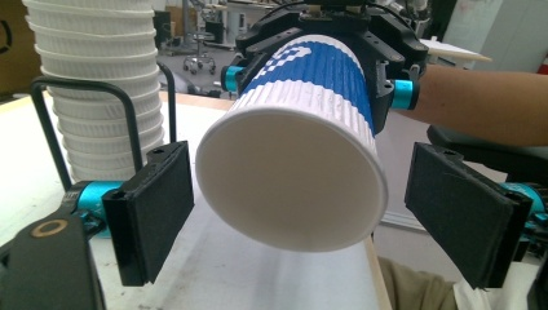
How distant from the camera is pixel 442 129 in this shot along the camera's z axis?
15.00 inches

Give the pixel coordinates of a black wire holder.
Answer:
(97, 87)

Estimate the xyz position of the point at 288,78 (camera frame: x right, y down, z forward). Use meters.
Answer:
(0.005, -0.028, 0.103)

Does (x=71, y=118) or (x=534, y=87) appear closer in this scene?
(x=71, y=118)

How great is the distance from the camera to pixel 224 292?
202mm

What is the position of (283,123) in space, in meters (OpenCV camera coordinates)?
(0.003, -0.010, 0.086)

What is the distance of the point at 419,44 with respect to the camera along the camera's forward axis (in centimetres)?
16.9

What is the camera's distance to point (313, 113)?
3.25 inches

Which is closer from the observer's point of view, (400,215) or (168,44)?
(400,215)

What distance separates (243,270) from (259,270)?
0.040 ft

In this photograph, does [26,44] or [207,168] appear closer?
[207,168]

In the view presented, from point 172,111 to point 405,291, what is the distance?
31.4 cm

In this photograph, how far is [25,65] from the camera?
1.999 meters

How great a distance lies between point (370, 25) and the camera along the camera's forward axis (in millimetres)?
189

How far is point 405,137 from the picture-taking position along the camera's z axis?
2136mm

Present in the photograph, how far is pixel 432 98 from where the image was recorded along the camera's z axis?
0.308m

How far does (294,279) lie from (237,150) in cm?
16.0

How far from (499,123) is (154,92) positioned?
0.360 m
